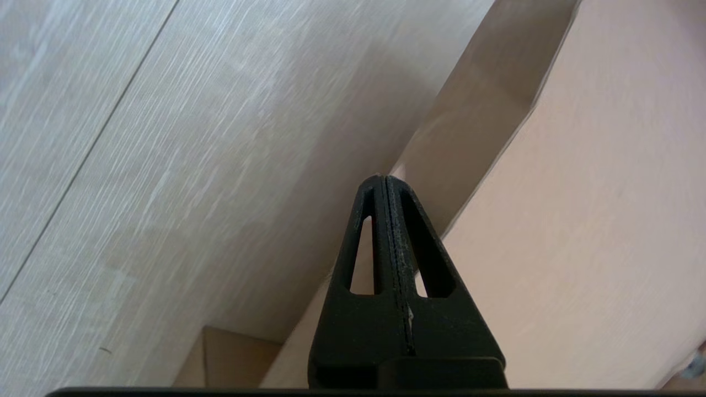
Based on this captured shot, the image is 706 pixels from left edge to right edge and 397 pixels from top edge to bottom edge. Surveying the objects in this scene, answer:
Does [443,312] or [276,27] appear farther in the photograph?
[276,27]

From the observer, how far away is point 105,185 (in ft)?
0.69

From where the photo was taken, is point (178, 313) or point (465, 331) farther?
point (178, 313)

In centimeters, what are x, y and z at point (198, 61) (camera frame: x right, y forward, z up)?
(-9.4, 21.4, 8.6)

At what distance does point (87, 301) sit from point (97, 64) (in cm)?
14.4

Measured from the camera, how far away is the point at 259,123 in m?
0.24

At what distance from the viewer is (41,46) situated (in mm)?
183

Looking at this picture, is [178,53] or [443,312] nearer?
[443,312]

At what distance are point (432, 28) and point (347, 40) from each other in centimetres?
7.6

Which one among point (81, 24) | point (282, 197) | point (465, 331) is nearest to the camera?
point (465, 331)

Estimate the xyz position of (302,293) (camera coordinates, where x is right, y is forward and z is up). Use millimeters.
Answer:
(-42, 290, -73)

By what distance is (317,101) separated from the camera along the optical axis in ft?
0.83

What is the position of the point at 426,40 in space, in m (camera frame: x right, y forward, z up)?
(0.057, 0.279, 0.128)

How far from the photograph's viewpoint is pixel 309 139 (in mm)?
259

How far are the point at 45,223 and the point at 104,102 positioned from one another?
0.08 meters

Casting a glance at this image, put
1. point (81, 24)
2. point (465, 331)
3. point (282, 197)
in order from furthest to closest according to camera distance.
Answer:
1. point (282, 197)
2. point (81, 24)
3. point (465, 331)

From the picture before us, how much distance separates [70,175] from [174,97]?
0.07 meters

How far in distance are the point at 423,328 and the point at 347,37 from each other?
0.23m

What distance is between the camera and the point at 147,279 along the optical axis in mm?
234

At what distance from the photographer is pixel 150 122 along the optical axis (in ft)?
0.69

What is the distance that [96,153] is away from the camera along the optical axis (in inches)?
8.02

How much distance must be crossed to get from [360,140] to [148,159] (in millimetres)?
146

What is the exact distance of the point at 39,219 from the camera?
0.656 feet
